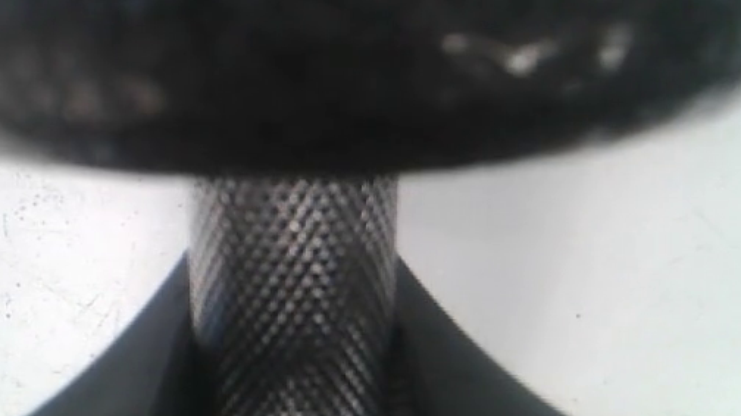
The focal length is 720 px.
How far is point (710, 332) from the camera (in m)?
0.160
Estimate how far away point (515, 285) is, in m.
0.162
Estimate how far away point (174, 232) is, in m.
0.163
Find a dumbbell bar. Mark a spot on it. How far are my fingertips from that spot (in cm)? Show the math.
Where the fingertips would meet: pixel (289, 298), depth: about 12.0 cm
Dumbbell bar: pixel (293, 278), depth: about 8.0 cm
Ahead = object depth - fingertip depth = 8.0 - 12.0 = -4.0 cm
Right of the fingertips: about 0.0 cm
Down from the fingertips: about -1.3 cm
Straight-line distance = sqrt(ahead^2 + right^2 + down^2) = sqrt((-4.0)^2 + 0.0^2 + (-1.3)^2) = 4.2 cm
